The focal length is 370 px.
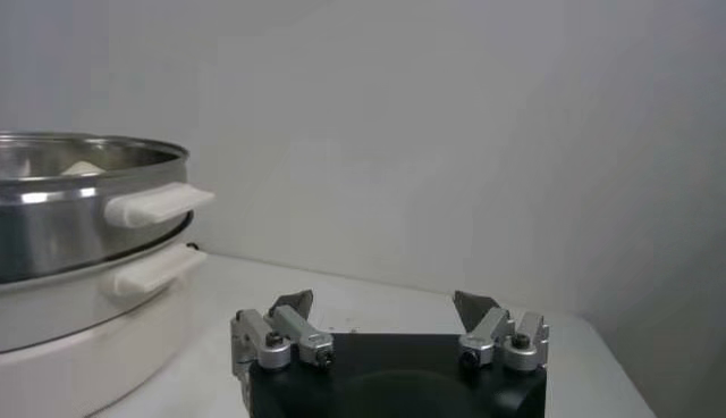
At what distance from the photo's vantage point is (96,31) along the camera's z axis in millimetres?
628

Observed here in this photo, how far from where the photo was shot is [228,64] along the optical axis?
594 millimetres

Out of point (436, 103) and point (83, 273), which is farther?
point (436, 103)

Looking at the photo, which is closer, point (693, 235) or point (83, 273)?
point (83, 273)

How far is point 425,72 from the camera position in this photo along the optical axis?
0.534 m

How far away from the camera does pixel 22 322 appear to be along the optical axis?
26.7 cm

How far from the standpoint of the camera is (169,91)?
628 mm

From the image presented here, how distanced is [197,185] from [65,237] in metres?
0.399

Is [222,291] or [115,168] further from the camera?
[222,291]

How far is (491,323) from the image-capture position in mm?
170

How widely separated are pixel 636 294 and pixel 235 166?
0.665 metres

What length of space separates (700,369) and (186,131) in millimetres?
902

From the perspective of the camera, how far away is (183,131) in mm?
641

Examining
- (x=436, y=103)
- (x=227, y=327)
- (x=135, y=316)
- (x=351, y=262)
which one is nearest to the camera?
(x=135, y=316)

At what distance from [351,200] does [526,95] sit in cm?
30.0

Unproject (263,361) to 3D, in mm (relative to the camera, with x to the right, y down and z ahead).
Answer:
(-39, 56, 138)

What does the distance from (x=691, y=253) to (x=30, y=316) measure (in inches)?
29.46

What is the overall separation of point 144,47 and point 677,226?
2.845ft

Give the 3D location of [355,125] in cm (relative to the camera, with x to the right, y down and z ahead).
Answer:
(-1.8, -13.1, 57.5)

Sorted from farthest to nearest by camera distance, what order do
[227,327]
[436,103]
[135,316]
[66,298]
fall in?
[436,103]
[227,327]
[135,316]
[66,298]

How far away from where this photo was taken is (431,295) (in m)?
0.602

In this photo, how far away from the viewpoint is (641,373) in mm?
578

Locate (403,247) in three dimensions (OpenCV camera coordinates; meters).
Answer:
(0.059, 0.059, 0.606)
